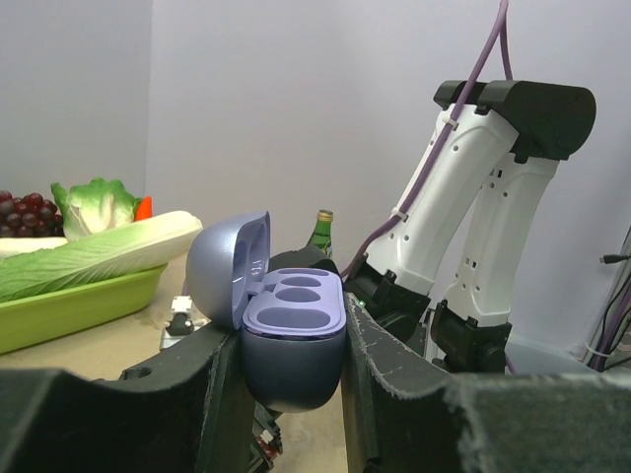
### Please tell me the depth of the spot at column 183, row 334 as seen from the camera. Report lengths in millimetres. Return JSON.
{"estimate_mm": 357}

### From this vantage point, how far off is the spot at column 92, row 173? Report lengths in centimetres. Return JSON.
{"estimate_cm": 80.2}

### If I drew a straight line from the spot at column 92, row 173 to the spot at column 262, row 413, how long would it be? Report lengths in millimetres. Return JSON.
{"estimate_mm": 717}

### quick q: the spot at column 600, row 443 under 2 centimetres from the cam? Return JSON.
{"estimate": false}

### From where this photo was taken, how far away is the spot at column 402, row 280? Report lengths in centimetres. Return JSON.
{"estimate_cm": 36.1}

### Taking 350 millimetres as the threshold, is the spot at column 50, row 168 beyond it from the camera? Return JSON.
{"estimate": true}

